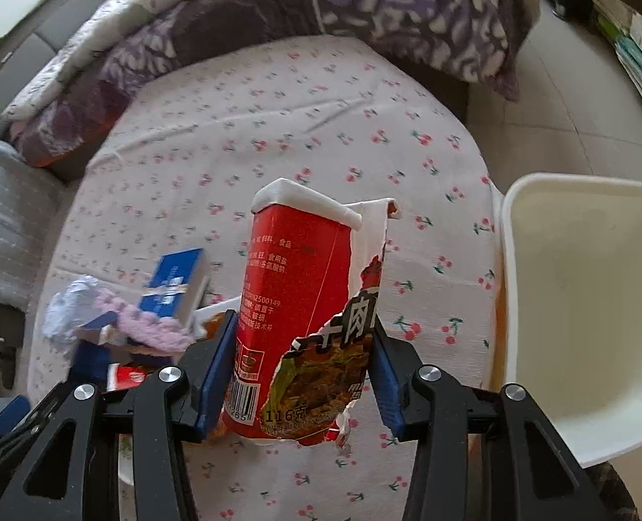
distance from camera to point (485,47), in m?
around 0.274 m

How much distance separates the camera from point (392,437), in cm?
around 16.8 cm

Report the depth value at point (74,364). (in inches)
around 6.5 in

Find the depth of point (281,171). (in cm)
around 26.1 cm

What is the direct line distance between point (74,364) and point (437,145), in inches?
around 13.4 in

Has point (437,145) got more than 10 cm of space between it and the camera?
yes

